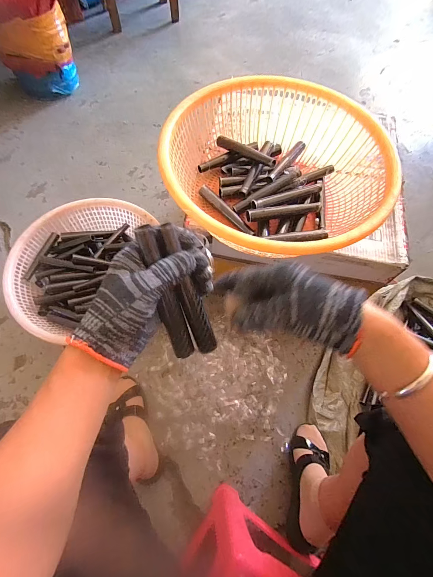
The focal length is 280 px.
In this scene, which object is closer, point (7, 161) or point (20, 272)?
point (20, 272)

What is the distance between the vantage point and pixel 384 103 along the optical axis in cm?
116.7

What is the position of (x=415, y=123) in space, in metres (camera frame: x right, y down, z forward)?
(0.787, -0.650, 1.106)

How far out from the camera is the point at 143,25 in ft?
4.248

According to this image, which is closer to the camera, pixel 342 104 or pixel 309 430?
pixel 342 104

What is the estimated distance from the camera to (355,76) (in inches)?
49.39

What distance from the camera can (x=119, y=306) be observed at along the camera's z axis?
237 millimetres

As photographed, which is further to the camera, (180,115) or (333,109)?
(333,109)

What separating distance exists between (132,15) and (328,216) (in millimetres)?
1470

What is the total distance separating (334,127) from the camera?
0.572 metres

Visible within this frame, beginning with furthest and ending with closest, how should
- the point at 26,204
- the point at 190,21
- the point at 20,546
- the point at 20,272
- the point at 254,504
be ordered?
the point at 190,21 → the point at 26,204 → the point at 20,272 → the point at 254,504 → the point at 20,546

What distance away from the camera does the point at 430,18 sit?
139.8cm

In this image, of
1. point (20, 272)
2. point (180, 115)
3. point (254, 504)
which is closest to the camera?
point (180, 115)

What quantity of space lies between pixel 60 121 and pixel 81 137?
0.391 ft

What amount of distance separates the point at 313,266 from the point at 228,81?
40.0 cm

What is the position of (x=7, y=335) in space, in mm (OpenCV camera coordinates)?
(-560, 125, 751)

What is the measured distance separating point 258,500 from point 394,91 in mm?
1587

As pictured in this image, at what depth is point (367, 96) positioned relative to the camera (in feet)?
3.915

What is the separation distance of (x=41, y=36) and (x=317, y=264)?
1.161m

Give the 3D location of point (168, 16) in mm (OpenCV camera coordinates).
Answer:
(-227, -1283, 1320)

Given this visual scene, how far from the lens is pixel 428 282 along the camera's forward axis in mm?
805

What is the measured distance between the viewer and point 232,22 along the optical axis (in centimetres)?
134.8

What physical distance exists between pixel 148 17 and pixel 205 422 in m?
1.731
